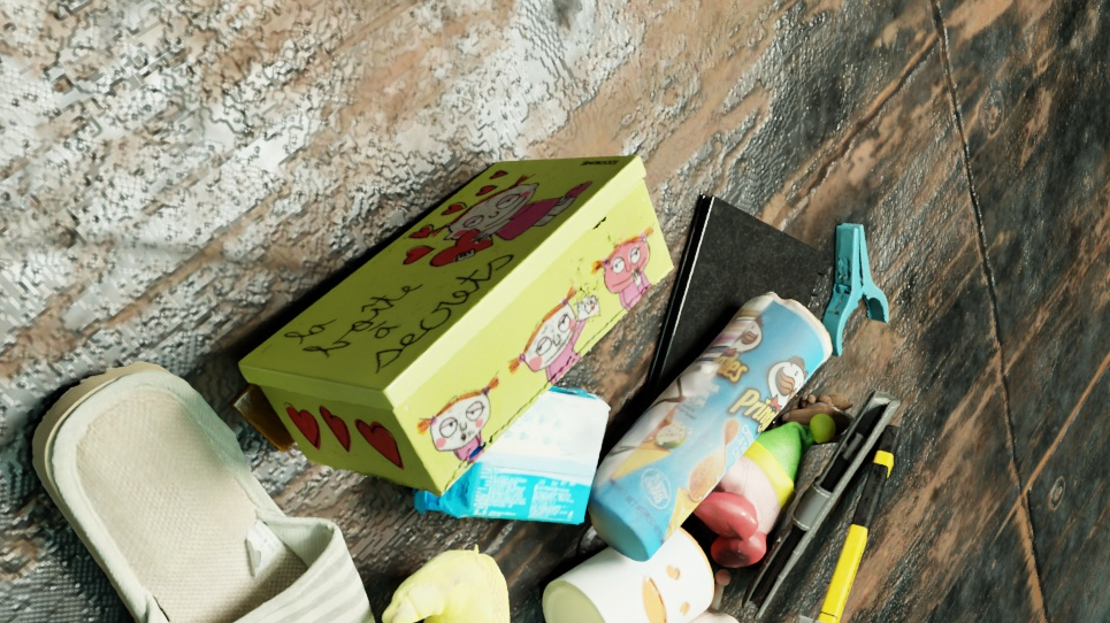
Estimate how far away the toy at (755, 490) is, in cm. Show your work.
Opposite edges: (816, 414), (725, 568)
True size ≈ 14.7 cm
Size in pixels = √((816 − 725)² + (568 − 414)²) = 179 px
Focal length ≈ 1060 px
Distance = focal length × true size / size in pixels = 1060 × 14.7 / 179 = 87.1 cm
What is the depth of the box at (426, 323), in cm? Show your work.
Opposite edges: (275, 446), (639, 159)
True size ≈ 25.8 cm
Size in pixels = √((639 − 275)² + (446 − 159)²) = 464 px
Distance = focal length × true size / size in pixels = 1060 × 25.8 / 464 = 58.9 cm
